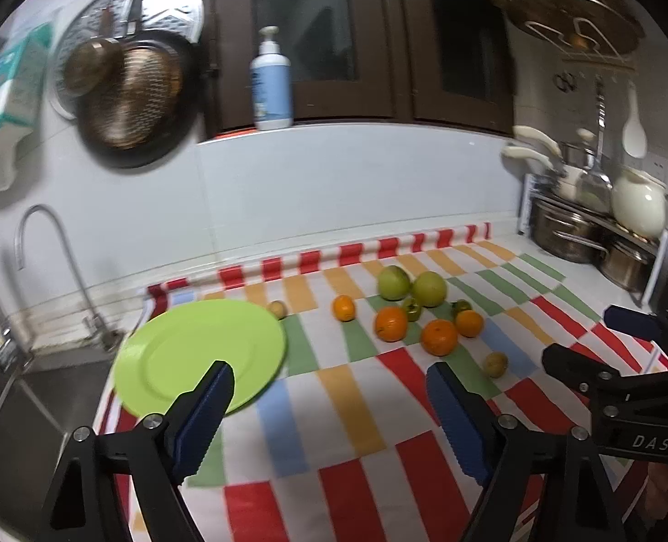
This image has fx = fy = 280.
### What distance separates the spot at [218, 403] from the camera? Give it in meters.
about 0.088 m

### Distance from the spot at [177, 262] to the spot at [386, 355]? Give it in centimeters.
about 37.4 cm

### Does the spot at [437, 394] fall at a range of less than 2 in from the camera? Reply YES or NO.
NO

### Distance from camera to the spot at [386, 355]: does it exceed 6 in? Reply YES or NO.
YES

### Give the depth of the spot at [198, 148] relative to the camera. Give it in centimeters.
about 36.9 cm

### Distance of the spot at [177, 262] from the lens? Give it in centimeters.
about 43.3 cm

